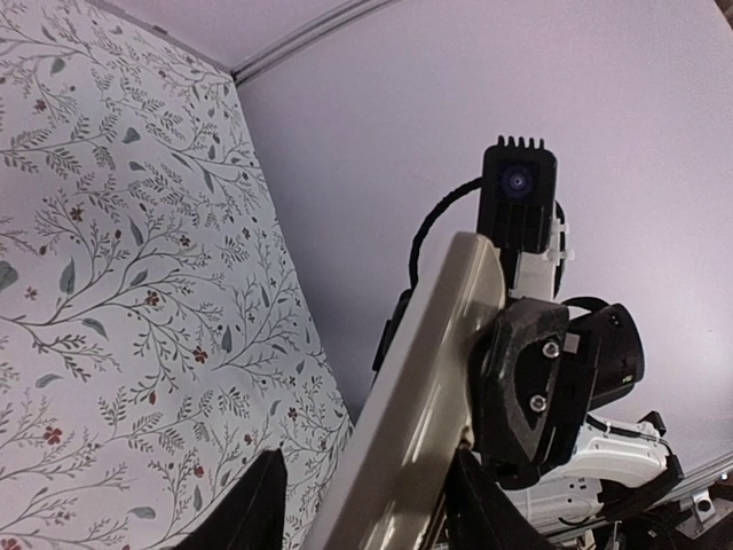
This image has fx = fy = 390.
> How far forward, along the gripper's axis, is the floral cloth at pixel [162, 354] from the tips of the jaws? Answer in a sentence.
Projected onto the approach axis, the distance from the fingertips to the floral cloth comes to 0.193m.
> can u tell if the floral cloth is left or right of gripper
Answer in a sentence.
Horizontally, the floral cloth is offset from the gripper to the left.
